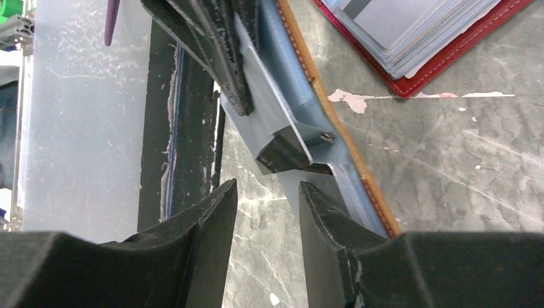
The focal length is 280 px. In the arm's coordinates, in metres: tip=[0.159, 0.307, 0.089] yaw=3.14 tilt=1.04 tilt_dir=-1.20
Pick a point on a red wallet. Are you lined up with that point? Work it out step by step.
Red wallet: at (405, 86)
Where the gripper would land if lowered vertically: (323, 182)
Gap right in the image ≈ 0.061 m
Gap up in the image ≈ 0.063 m
Image right, in the arm's axes = (cos(yaw), sin(yaw)) = (cos(3.14), sin(3.14)) = (-1.000, 0.002)
Image up, in the arm's axes = (-sin(yaw), cos(yaw)) = (-0.002, -1.000)
Move = gap right × image right + gap up × image up = 0.061 × (-1.000, 0.002) + 0.063 × (-0.002, -1.000) = (-0.061, -0.063) m
Goal = tip + move = (0.159, 0.307) + (-0.061, -0.063) = (0.098, 0.244) m
Length of the move = √((-0.061)² + (-0.063)²) = 0.088 m
Lined up (within 0.02 m)? 0.088 ≥ 0.02, so no
